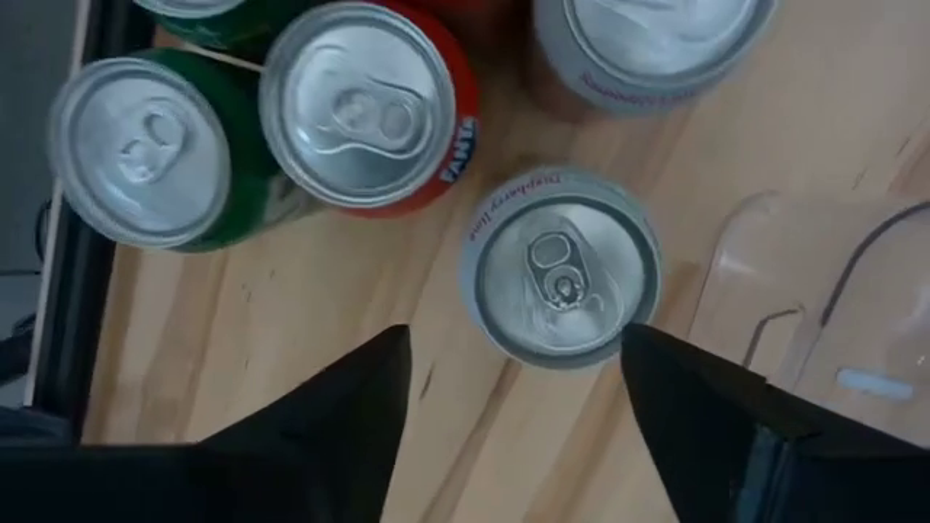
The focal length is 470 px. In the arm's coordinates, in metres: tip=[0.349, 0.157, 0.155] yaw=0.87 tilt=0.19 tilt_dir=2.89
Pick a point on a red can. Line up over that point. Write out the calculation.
Red can: at (364, 106)
Spot straight below the gripper: (511, 310)
Error right in the picture ≈ -0.040 m
Error up in the picture ≈ 0.059 m
Picture right, in the arm's axes = (cos(yaw), sin(yaw)) = (cos(0.87), sin(0.87)) = (0.645, 0.764)
Picture up, in the arm's axes = (-sin(yaw), cos(yaw)) = (-0.764, 0.645)
Move = error right * picture right + error up * picture up = -0.040 * (0.645, 0.764) + 0.059 * (-0.764, 0.645) = (-0.071, 0.007) m
Target = tip + move = (0.349, 0.157) + (-0.071, 0.007) = (0.278, 0.164) m
Length of the move = sqrt((-0.071)^2 + 0.007^2) = 0.071 m
Lined up already (within 0.02 m)? 0.071 >= 0.02, so no
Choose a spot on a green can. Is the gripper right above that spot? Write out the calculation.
Green can: at (146, 150)
Spot straight below the gripper: (511, 310)
Error right in the picture ≈ -0.107 m
Error up in the picture ≈ 0.049 m
Picture right, in the arm's axes = (cos(yaw), sin(yaw)) = (cos(0.87), sin(0.87)) = (0.645, 0.764)
Picture up, in the arm's axes = (-sin(yaw), cos(yaw)) = (-0.764, 0.645)
Move = error right * picture right + error up * picture up = -0.107 * (0.645, 0.764) + 0.049 * (-0.764, 0.645) = (-0.106, -0.050) m
Target = tip + move = (0.349, 0.157) + (-0.106, -0.050) = (0.243, 0.107) m
Length of the move = sqrt((-0.106)^2 + (-0.050)^2) = 0.117 m
Lined up (within 0.02 m)? 0.117 >= 0.02, so no
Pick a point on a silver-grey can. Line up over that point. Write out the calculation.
Silver-grey can: at (561, 269)
Spot straight below the gripper: (511, 310)
Error right in the picture ≈ 0.015 m
Error up in the picture ≈ 0.012 m
Picture right, in the arm's axes = (cos(yaw), sin(yaw)) = (cos(0.87), sin(0.87)) = (0.645, 0.764)
Picture up, in the arm's axes = (-sin(yaw), cos(yaw)) = (-0.764, 0.645)
Move = error right * picture right + error up * picture up = 0.015 * (0.645, 0.764) + 0.012 * (-0.764, 0.645) = (0.001, 0.019) m
Target = tip + move = (0.349, 0.157) + (0.001, 0.019) = (0.350, 0.176) m
Length of the move = sqrt(0.001^2 + 0.019^2) = 0.019 m
Lined up already (within 0.02 m)? 0.019 < 0.02, so yes
